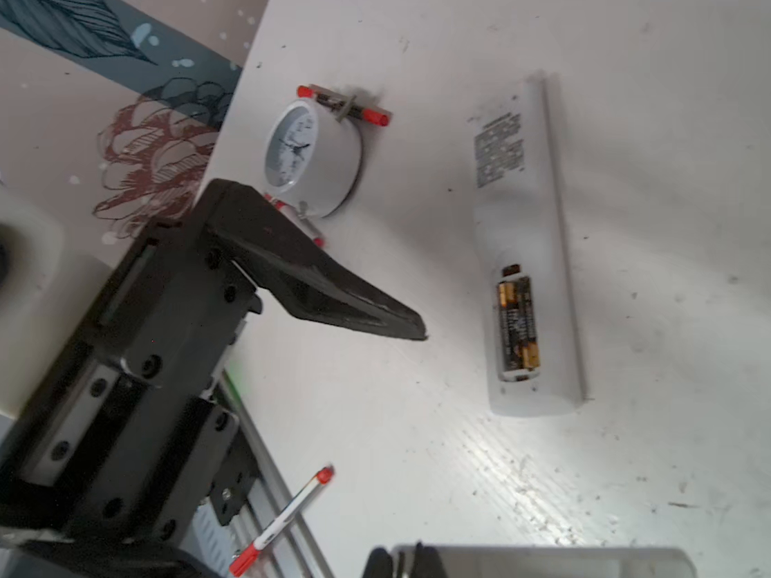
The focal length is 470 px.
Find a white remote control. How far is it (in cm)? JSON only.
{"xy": [519, 225], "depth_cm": 26.1}
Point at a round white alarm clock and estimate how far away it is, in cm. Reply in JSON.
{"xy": [312, 162], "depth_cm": 36.3}
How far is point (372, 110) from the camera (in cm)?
39.4
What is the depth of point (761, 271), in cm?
19.9
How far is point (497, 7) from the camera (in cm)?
31.9
